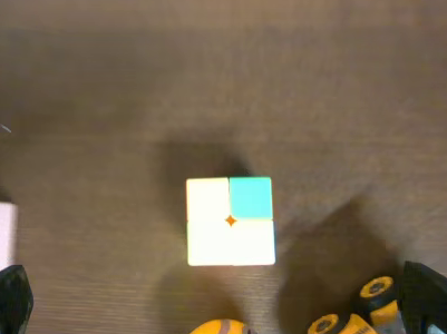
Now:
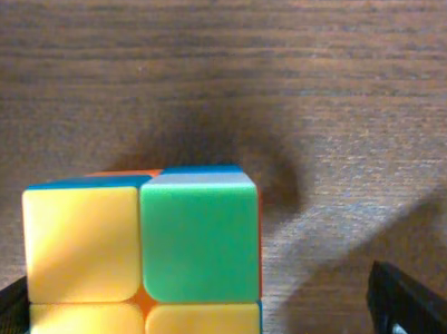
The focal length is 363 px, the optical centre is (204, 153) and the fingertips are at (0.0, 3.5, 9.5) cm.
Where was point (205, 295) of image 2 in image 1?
[253, 217]
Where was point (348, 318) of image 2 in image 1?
[318, 260]
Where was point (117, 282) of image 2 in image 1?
[221, 212]
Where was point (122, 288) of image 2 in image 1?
[223, 215]
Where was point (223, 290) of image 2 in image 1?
[260, 215]
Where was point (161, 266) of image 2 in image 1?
[237, 206]
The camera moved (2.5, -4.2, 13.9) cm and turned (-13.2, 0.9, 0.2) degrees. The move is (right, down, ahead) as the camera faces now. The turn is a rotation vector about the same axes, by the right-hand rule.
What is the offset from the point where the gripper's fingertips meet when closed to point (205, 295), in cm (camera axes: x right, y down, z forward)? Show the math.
Same point in image 1: (253, 217)
Lens distortion: small
Without the rotation = (253, 217) rotated by (13.2, -0.9, -0.2) degrees = (247, 132)
Parallax in y = 132 - 295 = -163 px
Pixels from centre = 132 - 153 = -21 px
Depth = (focal length * move down - pixels from centre * move ahead) / parallax = (363 * (-4.2) - (-21) * 13.9) / (-163) = (-1524.6 - (-291.9)) / (-163) = -1232.7 / (-163) = 7.6 cm
Right of the camera = (x - centre x) * depth / focal length = (205 - 204) * 7.6 / 363 = 0.0 cm
Down from the camera = (y - centre y) * depth / focal length = (295 - 153) * 7.6 / 363 = 3.0 cm
Offset = (right, down, depth) - fingertips = (0.0, 3.0, 7.6) - (0.0, 3.5, 9.5) = (0.0, -0.5, -1.9) cm
Is that point where the fingertips would close? maybe
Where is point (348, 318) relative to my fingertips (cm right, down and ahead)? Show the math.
Same point in image 1: (318, 260)
Lens distortion: small
Without the rotation = (318, 260) rotated by (13.2, -0.9, -0.2) degrees = (308, 173)
Parallax in y = 173 - 318 = -145 px
Pixels from centre = 173 - 153 = 20 px
Depth = (focal length * move down - pixels from centre * move ahead) / parallax = (363 * (-4.2) - 20 * 13.9) / (-145) = (-1524.6 - 278) / (-145) = -1802.6 / (-145) = 12.4 cm
Right of the camera = (x - centre x) * depth / focal length = (348 - 204) * 12.4 / 363 = 4.9 cm
Down from the camera = (y - centre y) * depth / focal length = (318 - 153) * 12.4 / 363 = 5.6 cm
Offset = (right, down, depth) - fingertips = (4.9, 5.6, 12.4) - (0.0, 3.5, 9.5) = (4.9, 2.1, 2.9) cm
Is that point where the fingertips would close? no
